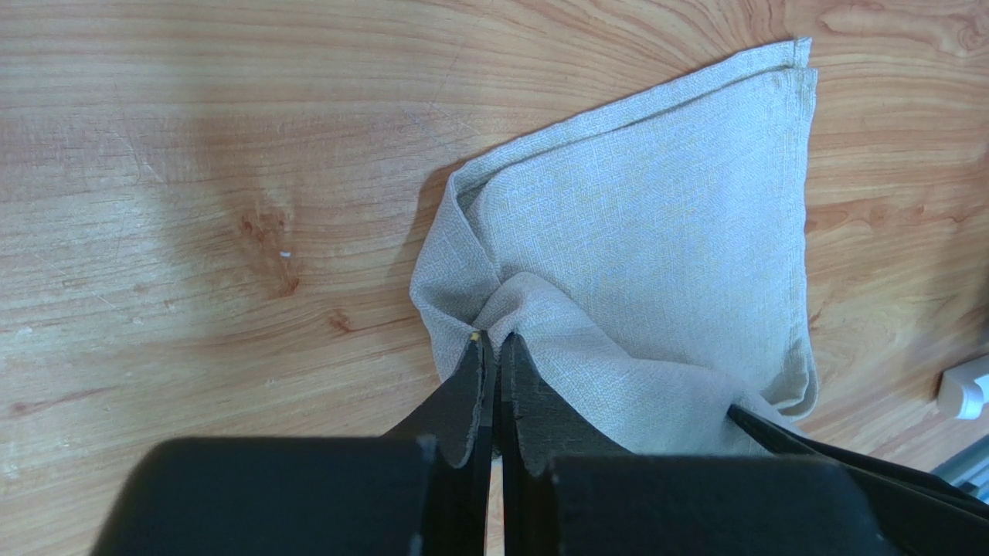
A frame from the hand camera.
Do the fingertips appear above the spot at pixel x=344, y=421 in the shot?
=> yes
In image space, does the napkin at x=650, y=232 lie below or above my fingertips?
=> above
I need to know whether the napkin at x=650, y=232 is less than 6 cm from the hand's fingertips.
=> no
